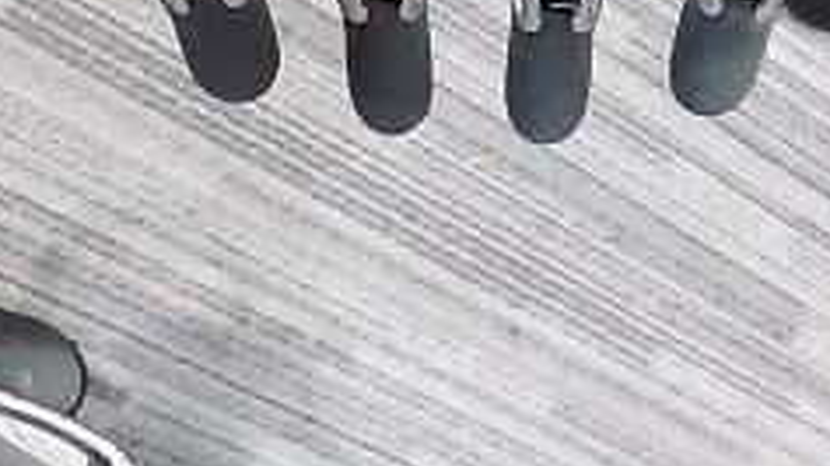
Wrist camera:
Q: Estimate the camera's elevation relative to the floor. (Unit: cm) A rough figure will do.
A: Around 62 centimeters
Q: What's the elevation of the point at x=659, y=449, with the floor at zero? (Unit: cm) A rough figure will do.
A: Around 0 centimeters
